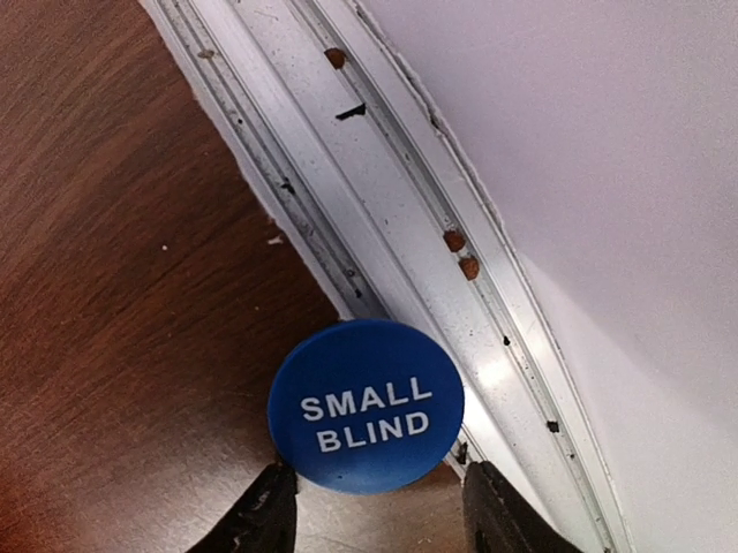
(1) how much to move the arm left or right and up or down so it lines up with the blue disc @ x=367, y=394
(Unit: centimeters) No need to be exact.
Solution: left by 0; up by 3
